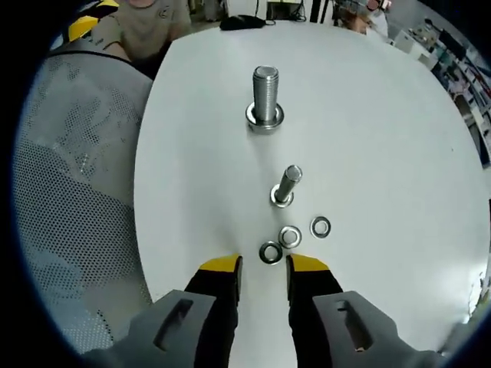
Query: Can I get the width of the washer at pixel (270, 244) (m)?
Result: Roughly 0.020 m
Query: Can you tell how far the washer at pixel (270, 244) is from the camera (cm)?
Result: Roughly 13.0 cm
